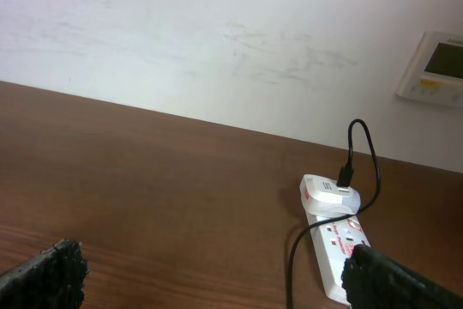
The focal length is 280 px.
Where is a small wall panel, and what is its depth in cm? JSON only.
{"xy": [448, 66], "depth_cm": 51.8}
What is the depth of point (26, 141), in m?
0.437
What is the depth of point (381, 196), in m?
0.479
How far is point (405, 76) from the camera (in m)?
0.538
